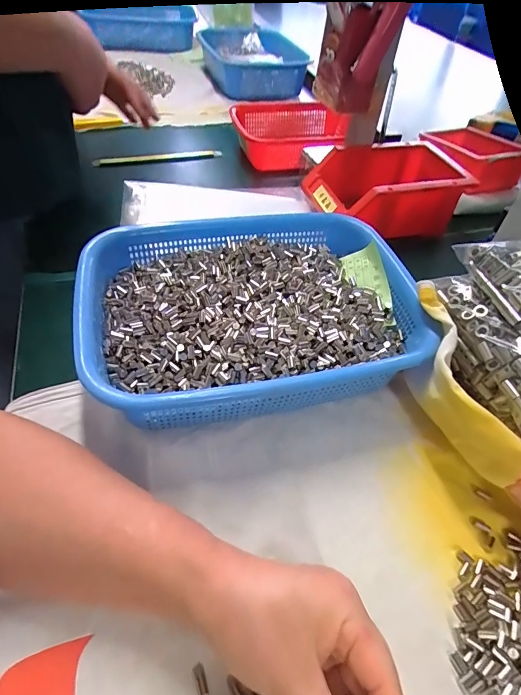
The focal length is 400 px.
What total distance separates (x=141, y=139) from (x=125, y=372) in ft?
1.996

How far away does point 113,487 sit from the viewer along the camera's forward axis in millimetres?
244

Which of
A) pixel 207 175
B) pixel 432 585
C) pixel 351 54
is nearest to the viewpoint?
pixel 432 585

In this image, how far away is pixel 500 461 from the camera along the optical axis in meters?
0.262

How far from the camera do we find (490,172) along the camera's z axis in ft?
1.830

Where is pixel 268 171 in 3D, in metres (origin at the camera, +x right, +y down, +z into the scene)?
(0.013, -0.276, 0.634)

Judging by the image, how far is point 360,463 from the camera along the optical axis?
12.63 inches

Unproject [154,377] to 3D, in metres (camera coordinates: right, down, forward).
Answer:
(-0.082, 0.023, 0.311)

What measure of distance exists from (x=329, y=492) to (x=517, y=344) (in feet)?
0.554

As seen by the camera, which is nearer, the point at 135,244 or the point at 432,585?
the point at 432,585

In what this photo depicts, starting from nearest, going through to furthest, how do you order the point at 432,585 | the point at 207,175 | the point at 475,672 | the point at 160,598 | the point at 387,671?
the point at 387,671
the point at 160,598
the point at 475,672
the point at 432,585
the point at 207,175

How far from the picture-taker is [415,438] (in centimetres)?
34.1

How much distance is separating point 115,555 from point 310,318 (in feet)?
0.754

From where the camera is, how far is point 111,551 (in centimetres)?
21.5

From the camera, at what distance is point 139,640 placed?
0.240 m

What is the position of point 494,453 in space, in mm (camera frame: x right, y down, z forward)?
(153, 69, 265)

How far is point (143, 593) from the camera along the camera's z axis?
0.713 ft

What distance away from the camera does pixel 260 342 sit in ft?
1.093

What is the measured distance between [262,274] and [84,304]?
0.525 ft

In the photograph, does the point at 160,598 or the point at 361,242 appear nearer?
the point at 160,598

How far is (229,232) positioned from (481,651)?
0.387 m

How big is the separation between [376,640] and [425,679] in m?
0.087

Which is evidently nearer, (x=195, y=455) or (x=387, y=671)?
(x=387, y=671)
